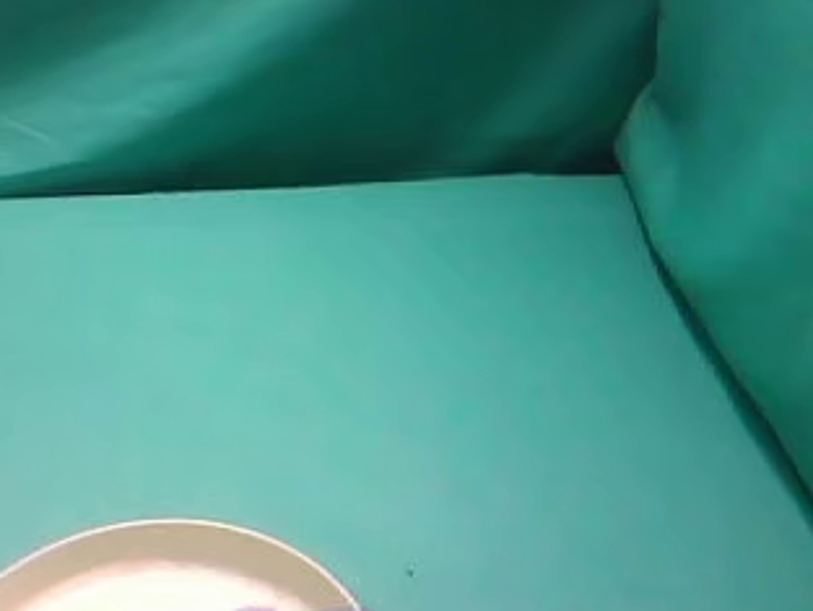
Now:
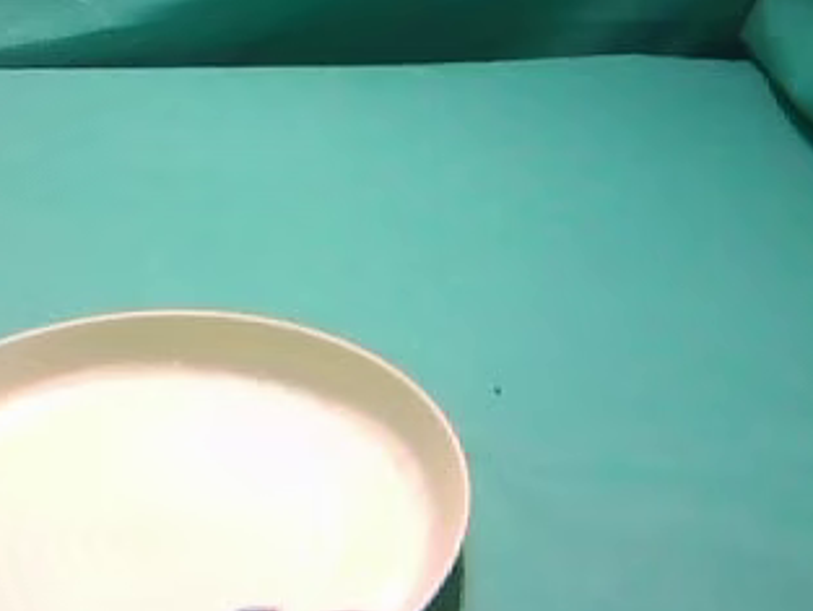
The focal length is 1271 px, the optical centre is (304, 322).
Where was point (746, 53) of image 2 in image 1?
[617, 167]
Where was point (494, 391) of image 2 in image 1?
[407, 568]
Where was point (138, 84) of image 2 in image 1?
[98, 217]
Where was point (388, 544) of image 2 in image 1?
out of view
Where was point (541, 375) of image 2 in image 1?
[442, 551]
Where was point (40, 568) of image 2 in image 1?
out of view
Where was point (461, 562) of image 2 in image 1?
out of view
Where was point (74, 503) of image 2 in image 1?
out of view
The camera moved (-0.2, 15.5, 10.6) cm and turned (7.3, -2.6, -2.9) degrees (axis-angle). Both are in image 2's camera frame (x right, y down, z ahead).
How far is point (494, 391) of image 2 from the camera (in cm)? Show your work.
Same point in image 1: (407, 568)
Lens distortion: small
Without the rotation = (407, 568) rotated by (-7.3, 2.6, 2.9) degrees = (453, 749)
Shift in y = 749 − 391 = 358 px
Pixels from centre = 749 − 322 = 427 px
Depth = (focal length × move down − pixels from centre × move ahead) / shift = (1271 × 15.5 − 427 × 10.6) / 358 = (19700.5 − 4526.2) / 358 = 15174.3 / 358 = 42.4 cm
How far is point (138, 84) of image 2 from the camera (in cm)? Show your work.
Same point in image 1: (98, 217)
Lens distortion: small
Without the rotation = (98, 217) rotated by (-7.3, 2.6, 2.9) degrees = (159, 371)
Shift in y = 371 − 84 = 287 px
Pixels from centre = 371 − 322 = 49 px
Depth = (focal length × move down − pixels from centre × move ahead) / shift = (1271 × 15.5 − 49 × 10.6) / 287 = (19700.5 − 519.4) / 287 = 19181.1 / 287 = 66.8 cm
